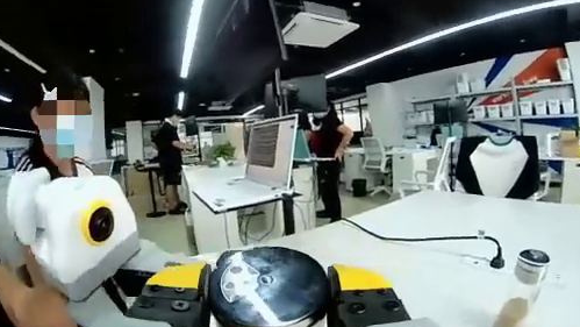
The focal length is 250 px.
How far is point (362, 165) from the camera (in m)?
4.023
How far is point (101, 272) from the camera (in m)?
0.114
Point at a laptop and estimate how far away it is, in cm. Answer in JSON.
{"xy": [267, 173], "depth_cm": 88.8}
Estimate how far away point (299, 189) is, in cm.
223.6
